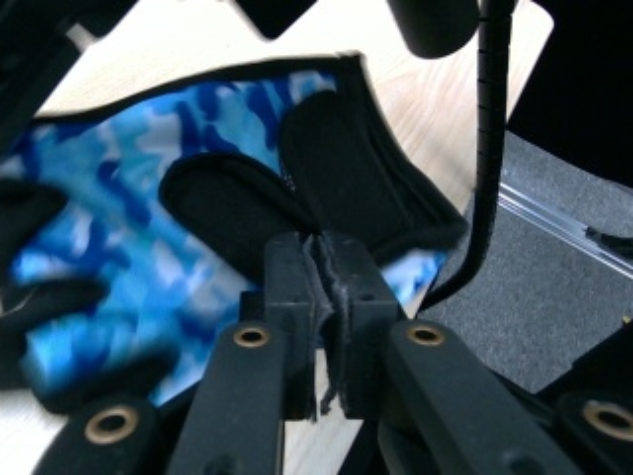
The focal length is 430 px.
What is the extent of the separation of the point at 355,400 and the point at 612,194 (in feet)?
4.97

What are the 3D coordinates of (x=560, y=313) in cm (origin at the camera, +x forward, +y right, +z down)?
(104.6, 56.3, 17.7)

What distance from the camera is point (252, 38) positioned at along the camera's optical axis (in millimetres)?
247

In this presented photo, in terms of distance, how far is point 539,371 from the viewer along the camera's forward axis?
0.95 meters

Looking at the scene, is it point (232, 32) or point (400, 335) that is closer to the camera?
point (400, 335)

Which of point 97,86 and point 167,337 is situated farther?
point 97,86

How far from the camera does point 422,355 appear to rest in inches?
2.63

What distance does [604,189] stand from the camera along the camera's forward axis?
133.2 centimetres

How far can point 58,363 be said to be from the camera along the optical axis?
4.84 inches

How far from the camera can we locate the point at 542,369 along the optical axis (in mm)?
956

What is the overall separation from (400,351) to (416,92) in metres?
0.22

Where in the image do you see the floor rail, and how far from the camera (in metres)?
(572,222), 1.217 metres

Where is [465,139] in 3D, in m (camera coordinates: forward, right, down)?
(0.245, 0.082, -0.054)

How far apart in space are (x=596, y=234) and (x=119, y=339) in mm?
1326

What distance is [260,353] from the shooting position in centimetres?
6.6

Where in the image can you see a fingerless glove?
[125,246]

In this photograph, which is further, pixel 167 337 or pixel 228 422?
pixel 167 337

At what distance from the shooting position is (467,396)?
5.8 centimetres

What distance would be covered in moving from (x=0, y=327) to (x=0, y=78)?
84 mm
